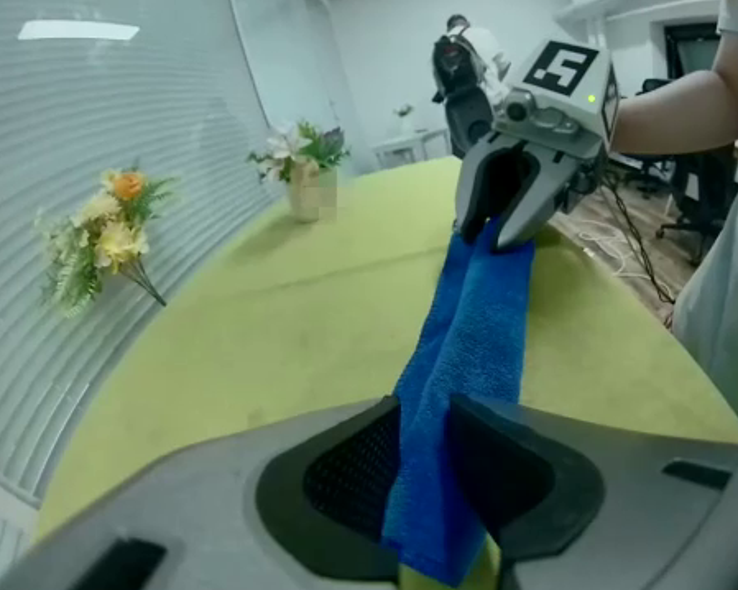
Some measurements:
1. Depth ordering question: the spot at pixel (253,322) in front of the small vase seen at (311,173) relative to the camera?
Yes
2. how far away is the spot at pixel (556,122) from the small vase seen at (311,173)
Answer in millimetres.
394 mm
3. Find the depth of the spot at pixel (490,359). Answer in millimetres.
121 mm
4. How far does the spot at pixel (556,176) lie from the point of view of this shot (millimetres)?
141 mm
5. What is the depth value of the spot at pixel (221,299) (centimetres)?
33.1 cm
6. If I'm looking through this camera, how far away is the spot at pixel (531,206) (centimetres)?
15.1 cm
